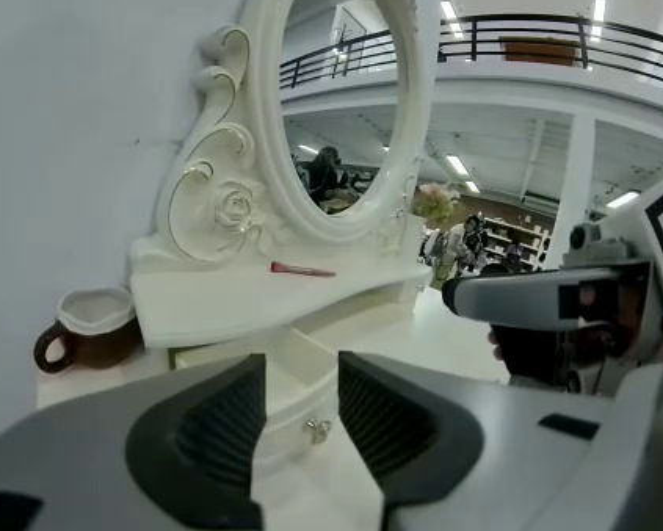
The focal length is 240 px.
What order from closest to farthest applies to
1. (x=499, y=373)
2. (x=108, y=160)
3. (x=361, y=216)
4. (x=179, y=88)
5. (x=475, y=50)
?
(x=108, y=160), (x=179, y=88), (x=499, y=373), (x=361, y=216), (x=475, y=50)

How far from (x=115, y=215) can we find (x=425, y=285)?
2.420 ft

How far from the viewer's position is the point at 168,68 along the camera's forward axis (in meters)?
0.187

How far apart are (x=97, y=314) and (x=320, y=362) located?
286 mm

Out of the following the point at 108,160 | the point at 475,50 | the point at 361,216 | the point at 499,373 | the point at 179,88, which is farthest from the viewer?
the point at 475,50

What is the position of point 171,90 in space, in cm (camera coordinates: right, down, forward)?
(-19.2, -21.4, 20.3)

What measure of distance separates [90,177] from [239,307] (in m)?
0.230

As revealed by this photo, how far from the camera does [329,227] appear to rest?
45.0cm

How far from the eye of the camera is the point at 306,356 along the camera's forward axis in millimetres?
272

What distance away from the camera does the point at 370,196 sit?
60.2 cm

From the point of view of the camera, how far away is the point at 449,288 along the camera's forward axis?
5.59 inches

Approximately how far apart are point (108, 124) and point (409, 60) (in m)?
0.707

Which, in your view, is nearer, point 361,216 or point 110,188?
point 110,188

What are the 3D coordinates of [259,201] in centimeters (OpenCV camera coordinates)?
(-10.6, -9.5, 32.8)

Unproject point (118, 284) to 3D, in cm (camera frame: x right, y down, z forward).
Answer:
(-27.1, 3.1, 23.4)

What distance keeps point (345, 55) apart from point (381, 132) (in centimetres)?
146.1

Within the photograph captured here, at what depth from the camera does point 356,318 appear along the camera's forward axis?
49.6 cm

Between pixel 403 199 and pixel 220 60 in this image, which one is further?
pixel 403 199

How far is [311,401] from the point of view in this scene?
18.3cm

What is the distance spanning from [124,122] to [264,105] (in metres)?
0.176

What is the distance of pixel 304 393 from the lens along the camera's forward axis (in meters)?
0.179

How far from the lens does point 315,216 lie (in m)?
0.410

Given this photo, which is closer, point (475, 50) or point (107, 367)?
point (107, 367)
